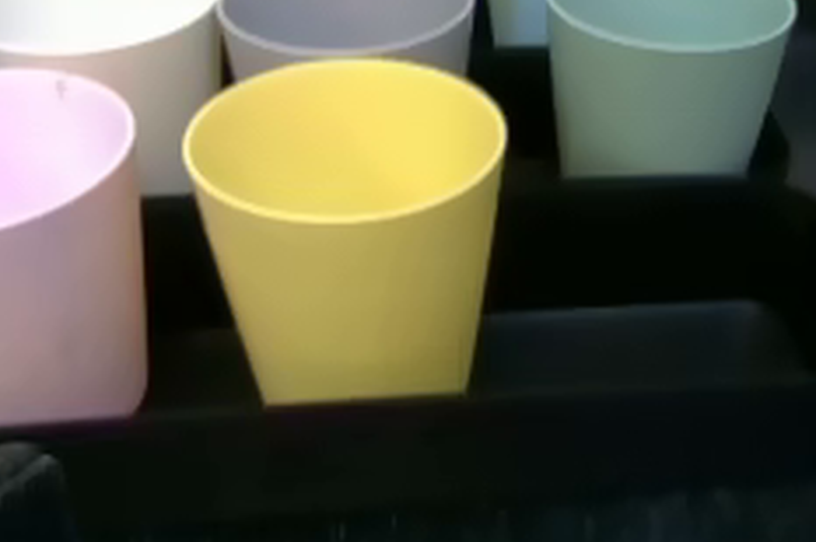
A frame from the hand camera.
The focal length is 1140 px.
Turn this photo 90° to the right: does the white cup at [89, 12] end up below or above the yellow cup at [344, 152]? Above
If this shot were displayed mirrored, like a selfie preview, is the white cup at [89, 12] on the left or right of the yellow cup at [344, 152]? Right
